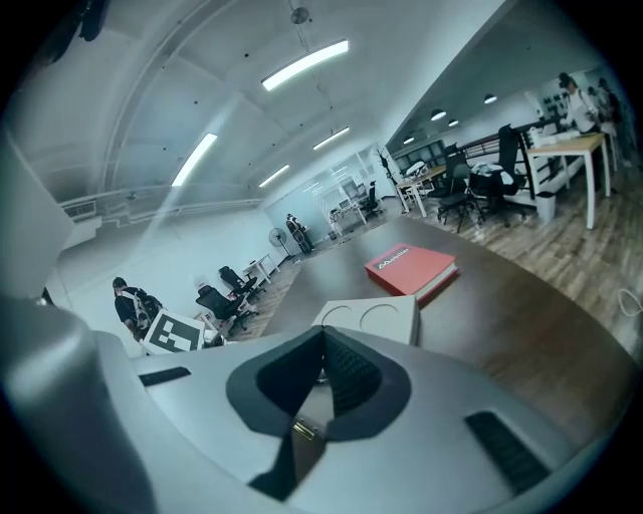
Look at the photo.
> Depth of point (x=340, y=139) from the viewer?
453.8 cm
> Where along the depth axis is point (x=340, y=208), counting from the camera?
477.0 cm
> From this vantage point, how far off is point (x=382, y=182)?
500.4 cm
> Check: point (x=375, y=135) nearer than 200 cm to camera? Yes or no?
no
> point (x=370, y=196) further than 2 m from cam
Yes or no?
yes
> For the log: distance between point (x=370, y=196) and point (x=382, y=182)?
106.4 cm
